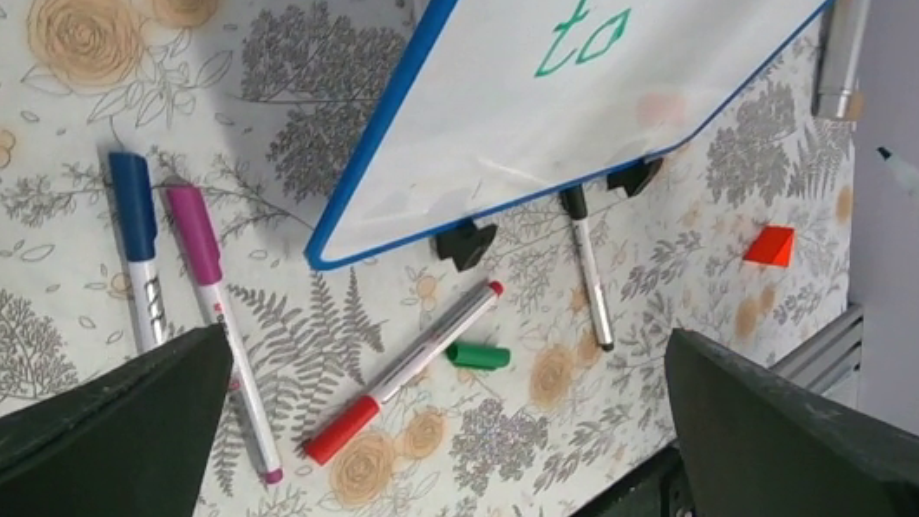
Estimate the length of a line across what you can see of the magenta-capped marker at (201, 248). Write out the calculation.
Actual span ≈ 4.1 cm
Opposite edges: (182, 187), (212, 284)
Span in pixels = √((212 − 182)² + (284 − 187)²) = 102 px
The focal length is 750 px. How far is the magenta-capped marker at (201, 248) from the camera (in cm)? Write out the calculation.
Depth = focal length × actual span / span in pixels = 750 × 4.1 / 102 = 30.1 cm
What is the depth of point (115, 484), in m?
0.100
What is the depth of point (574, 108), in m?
0.331
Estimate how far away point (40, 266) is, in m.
0.267
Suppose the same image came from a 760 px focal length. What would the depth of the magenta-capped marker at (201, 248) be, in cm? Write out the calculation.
Depth = focal length × actual span / span in pixels = 760 × 4.1 / 102 = 30.5 cm
